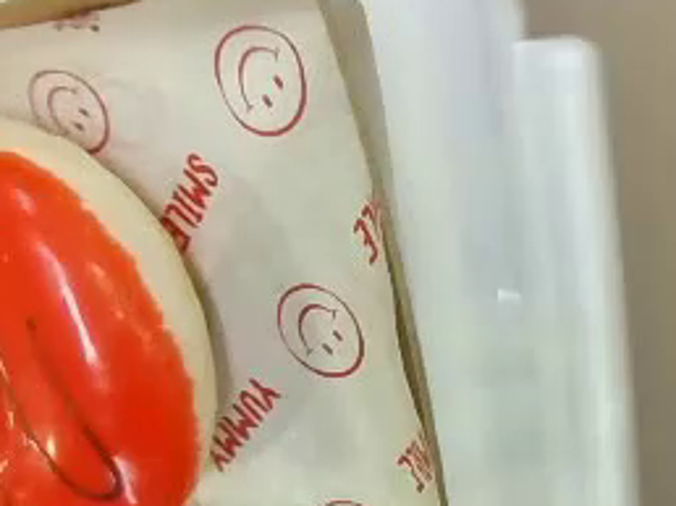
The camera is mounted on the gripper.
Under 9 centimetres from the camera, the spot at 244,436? no
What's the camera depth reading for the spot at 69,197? 14.9 centimetres
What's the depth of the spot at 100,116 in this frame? 16.9 centimetres
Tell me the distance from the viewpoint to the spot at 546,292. 22.2 centimetres
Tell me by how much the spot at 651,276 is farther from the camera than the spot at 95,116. 7.4 centimetres
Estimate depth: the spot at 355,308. 16.6 centimetres
